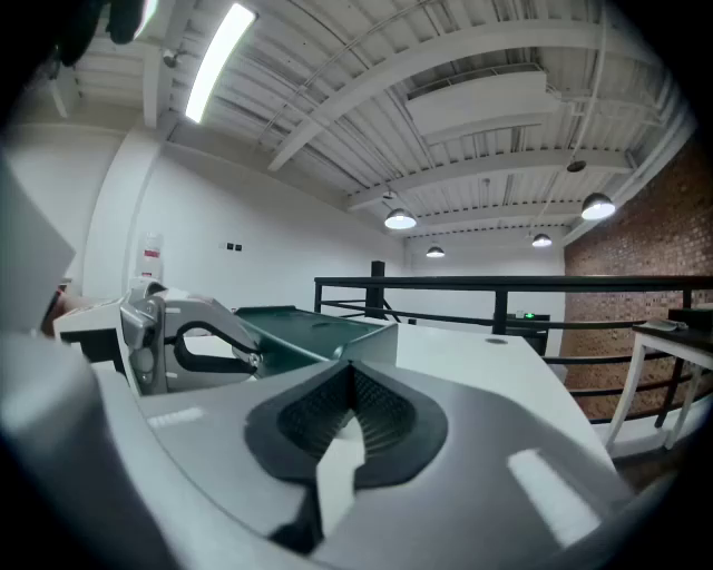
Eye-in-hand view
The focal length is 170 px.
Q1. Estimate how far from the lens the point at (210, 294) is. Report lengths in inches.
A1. 59.4

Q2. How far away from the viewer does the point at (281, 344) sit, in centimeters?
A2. 17.4

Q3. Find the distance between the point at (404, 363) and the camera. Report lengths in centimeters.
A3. 35.2

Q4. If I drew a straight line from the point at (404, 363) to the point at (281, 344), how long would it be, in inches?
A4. 11.2

